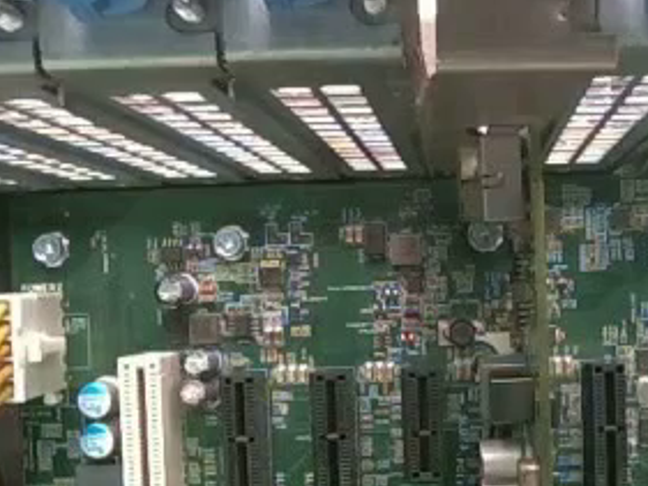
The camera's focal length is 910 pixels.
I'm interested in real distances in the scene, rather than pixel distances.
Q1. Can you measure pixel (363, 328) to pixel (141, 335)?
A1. approximately 5.1 centimeters

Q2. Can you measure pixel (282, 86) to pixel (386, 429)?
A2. approximately 11.2 centimeters

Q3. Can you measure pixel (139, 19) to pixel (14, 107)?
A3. approximately 3.1 centimeters

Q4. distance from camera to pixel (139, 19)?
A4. approximately 10.6 centimeters

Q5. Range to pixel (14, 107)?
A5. approximately 12.8 centimeters

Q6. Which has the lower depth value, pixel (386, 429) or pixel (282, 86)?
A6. pixel (282, 86)

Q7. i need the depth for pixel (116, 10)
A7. approximately 10.3 centimeters

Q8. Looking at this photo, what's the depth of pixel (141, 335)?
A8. approximately 21.8 centimeters

